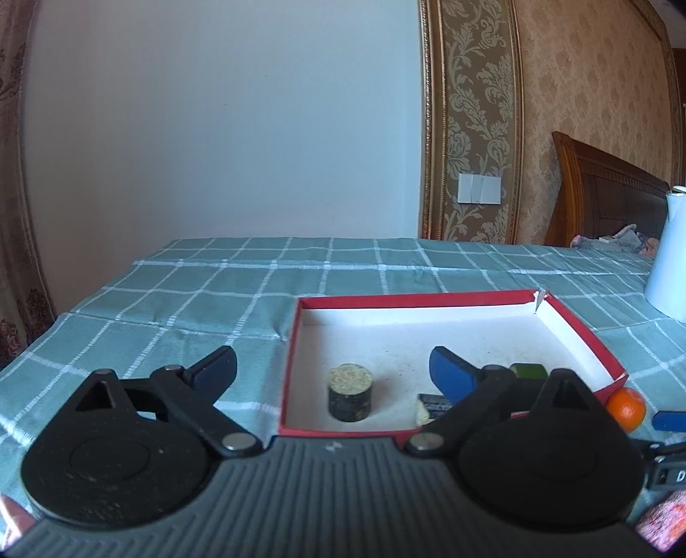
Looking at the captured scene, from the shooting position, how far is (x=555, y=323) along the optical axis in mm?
314

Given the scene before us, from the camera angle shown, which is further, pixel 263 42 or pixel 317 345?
pixel 263 42

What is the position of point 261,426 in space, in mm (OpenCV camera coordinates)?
(-53, 115, 214)

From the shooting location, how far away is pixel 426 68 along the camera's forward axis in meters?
0.70

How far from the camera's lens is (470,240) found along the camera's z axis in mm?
914

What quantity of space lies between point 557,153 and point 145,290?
131.7 cm

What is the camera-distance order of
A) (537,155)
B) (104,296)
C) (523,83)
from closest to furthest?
(104,296), (523,83), (537,155)

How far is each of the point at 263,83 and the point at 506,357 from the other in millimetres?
799

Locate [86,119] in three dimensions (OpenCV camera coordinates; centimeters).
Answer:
(-68.8, -42.5, 61.2)

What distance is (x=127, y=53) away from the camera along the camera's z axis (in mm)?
581

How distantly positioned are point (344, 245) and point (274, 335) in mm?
327

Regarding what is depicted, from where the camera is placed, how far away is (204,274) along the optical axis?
0.49m

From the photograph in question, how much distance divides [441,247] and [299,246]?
0.28 meters

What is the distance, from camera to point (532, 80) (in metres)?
0.83

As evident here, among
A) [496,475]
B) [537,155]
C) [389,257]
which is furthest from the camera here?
[537,155]

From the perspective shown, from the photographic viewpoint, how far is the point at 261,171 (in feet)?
2.60

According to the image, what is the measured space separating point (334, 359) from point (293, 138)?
654mm

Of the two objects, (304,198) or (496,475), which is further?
(304,198)

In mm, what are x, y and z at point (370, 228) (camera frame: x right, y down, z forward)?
(104, -123, 893)

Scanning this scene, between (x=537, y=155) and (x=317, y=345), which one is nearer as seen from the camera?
(x=317, y=345)

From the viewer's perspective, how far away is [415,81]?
73.0 centimetres

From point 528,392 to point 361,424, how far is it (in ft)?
0.53

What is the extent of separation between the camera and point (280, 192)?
2.688 ft
